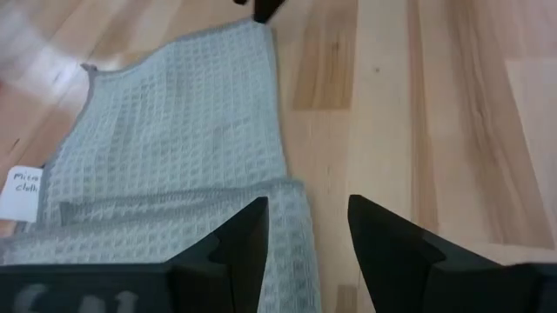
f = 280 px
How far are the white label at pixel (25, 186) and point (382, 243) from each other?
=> 23.5 cm
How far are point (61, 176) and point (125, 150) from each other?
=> 4.9 cm
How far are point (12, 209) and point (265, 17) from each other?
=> 22.2 cm
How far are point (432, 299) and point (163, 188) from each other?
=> 16.4 cm
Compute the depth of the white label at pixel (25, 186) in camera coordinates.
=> 19.2 cm
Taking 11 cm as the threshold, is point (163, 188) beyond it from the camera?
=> Yes
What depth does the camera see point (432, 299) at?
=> 5.6 cm
